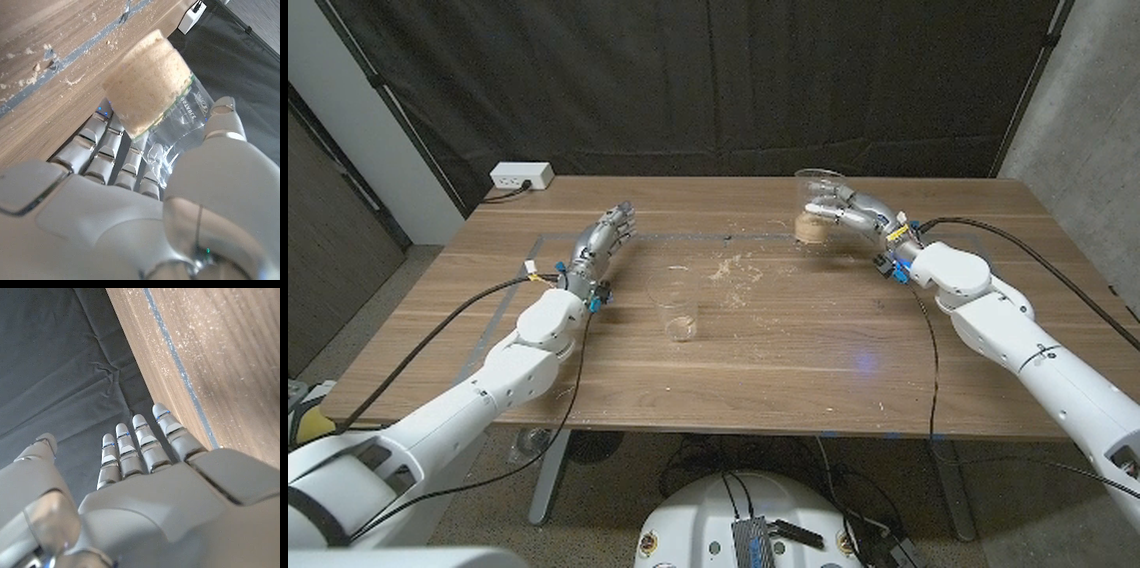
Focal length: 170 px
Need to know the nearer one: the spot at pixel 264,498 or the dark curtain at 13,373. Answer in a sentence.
I'd say the spot at pixel 264,498.

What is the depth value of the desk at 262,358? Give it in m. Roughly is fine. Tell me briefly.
Looks like 0.13 m.

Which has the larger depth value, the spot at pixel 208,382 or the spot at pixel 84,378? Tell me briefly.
Probably the spot at pixel 84,378.

